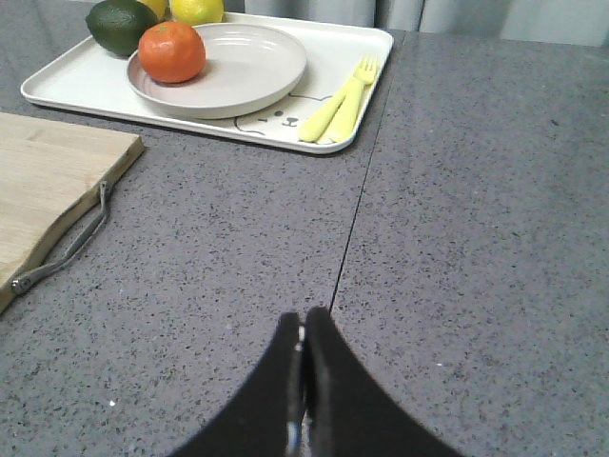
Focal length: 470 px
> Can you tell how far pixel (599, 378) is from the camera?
Estimated at 0.286 m.
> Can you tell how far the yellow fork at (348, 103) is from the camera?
Estimated at 0.486 m.
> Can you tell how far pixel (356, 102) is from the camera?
Estimated at 0.487 m.
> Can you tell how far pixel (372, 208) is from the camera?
Estimated at 0.394 m.
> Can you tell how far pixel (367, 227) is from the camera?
Estimated at 0.380 m.
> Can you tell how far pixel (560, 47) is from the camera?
Estimated at 0.601 m.
